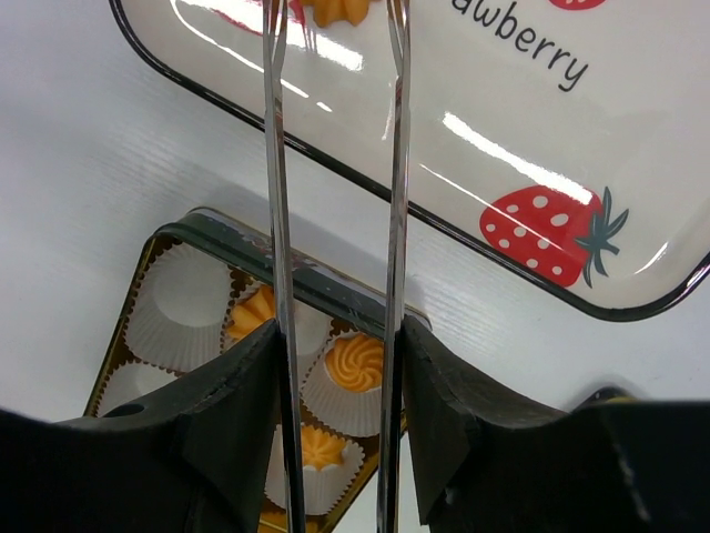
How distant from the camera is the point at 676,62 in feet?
0.73

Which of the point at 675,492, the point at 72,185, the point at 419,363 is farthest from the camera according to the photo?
the point at 72,185

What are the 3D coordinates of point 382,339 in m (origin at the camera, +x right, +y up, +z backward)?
(0.014, -0.038, -0.238)

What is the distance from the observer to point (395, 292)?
0.27m

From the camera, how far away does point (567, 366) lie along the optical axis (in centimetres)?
29.0

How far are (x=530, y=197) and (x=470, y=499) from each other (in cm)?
21.5

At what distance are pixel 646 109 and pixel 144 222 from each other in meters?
0.29

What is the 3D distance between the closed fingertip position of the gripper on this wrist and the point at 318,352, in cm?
12.8

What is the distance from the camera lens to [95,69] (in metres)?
0.23

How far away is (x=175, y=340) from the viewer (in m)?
0.27

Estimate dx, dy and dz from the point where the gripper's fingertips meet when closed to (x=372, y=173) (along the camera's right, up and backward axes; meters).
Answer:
(0.014, 0.072, -0.095)

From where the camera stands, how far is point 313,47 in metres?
0.22

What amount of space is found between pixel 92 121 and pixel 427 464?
0.822ft

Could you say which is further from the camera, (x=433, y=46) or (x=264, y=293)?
(x=264, y=293)

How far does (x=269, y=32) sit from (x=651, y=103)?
20.3 centimetres

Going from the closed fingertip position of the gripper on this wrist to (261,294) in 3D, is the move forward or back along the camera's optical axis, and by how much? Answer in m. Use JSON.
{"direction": "forward", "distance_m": 0.099}

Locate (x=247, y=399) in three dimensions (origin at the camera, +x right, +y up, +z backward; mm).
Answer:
(-25, -30, -100)

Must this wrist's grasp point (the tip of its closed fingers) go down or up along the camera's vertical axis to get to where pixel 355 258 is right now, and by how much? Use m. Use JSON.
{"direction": "up", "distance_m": 0.026}

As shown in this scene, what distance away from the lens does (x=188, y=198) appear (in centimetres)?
25.6

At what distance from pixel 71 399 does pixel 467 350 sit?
28.0cm

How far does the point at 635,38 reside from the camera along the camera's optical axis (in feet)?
0.72

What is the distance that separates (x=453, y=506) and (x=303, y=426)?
23.9 centimetres

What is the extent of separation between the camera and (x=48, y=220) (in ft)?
0.86

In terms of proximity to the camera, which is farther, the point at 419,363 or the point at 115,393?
the point at 115,393

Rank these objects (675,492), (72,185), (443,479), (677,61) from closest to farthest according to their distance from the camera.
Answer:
(675,492) < (443,479) < (677,61) < (72,185)

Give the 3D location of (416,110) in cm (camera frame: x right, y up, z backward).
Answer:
(3.2, 8.5, -23.3)

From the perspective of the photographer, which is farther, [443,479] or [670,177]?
[670,177]
